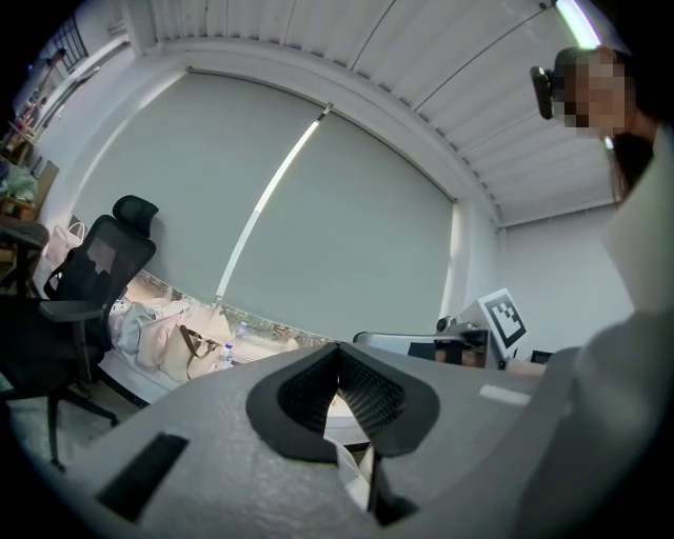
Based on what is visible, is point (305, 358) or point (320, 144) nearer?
point (305, 358)

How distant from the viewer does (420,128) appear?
1121mm

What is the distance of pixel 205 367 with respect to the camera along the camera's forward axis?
0.603 meters

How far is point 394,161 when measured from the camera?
130.6cm

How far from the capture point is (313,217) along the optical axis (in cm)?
98.5

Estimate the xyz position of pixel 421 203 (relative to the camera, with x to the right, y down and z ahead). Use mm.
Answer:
(839, -584, 1376)

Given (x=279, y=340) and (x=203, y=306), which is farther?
(x=279, y=340)

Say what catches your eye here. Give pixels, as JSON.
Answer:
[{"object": "cloth", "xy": [353, 470]}]

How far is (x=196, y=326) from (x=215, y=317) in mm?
177

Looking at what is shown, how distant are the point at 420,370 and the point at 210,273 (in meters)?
0.996

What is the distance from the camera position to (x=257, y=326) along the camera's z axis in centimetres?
119.8

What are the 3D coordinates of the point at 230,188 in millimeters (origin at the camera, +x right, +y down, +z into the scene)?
(-637, -460, 820)

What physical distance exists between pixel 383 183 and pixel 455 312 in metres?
1.310

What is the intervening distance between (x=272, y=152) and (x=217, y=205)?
1.713 ft

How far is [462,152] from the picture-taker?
1.277 meters

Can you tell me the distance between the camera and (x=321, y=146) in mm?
1062

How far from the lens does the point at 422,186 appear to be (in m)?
1.416

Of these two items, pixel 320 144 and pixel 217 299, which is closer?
pixel 217 299
